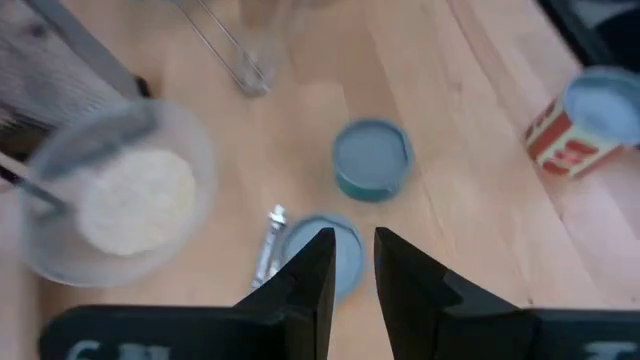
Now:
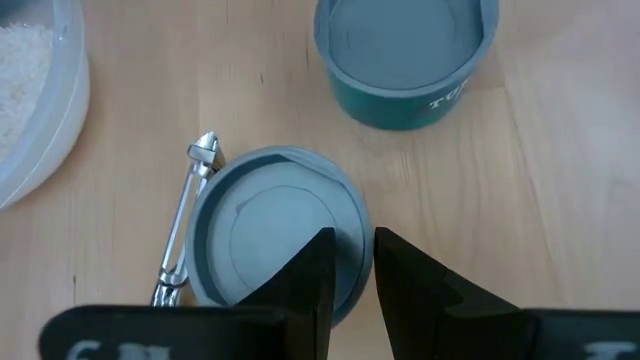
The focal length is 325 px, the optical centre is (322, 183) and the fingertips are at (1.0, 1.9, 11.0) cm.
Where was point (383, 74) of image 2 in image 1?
[365, 177]
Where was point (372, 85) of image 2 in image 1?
[358, 182]
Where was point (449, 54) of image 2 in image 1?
[393, 166]
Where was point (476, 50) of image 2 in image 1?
[405, 166]
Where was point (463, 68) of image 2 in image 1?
[401, 172]
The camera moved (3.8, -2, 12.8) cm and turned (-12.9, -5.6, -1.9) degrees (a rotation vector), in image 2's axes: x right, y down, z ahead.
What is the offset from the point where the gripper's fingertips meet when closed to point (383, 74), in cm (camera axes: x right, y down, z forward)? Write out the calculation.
In image 1: (365, 177)
Lens distortion: small, but the shift is too small to rely on once the turn is undone
Estimated depth ≈ 11.8 cm
Right of the camera = (x − centre x) × depth / focal length = (383 − 322) × 11.8 / 325 = 2.2 cm
Down from the camera = (y − centre y) × depth / focal length = (74 − 183) × 11.8 / 325 = -4.0 cm
Offset = (right, down, depth) − fingertips = (2.2, -4.0, 11.8) − (1.0, 1.9, 11.0) = (1.2, -5.9, 0.8) cm
If I closed now, would that point be between the fingertips? no
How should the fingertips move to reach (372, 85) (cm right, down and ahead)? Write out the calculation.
In image 1: (358, 182)
Lens distortion: small
Without the rotation = (358, 182) rotated by (12.9, 5.6, 1.9) degrees = (393, 109)
Parallax in y = 109 − 85 = 24 px
Pixels from centre = 109 − 183 = -74 px
Depth = (focal length × move down − pixels from centre × move ahead) / parallax = (325 × (-2) − (-74) × 12.8) / 24 = (-650 − (-947.2)) / 24 = 297.2 / 24 = 12.4 cm
Right of the camera = (x − centre x) × depth / focal length = (372 − 322) × 12.4 / 325 = 1.9 cm
Down from the camera = (y − centre y) × depth / focal length = (85 − 183) × 12.4 / 325 = -3.7 cm
Offset = (right, down, depth) − fingertips = (1.9, -3.7, 12.4) − (1.0, 1.9, 11.0) = (0.9, -5.6, 1.4) cm
If I closed now, would that point be between the fingertips? no
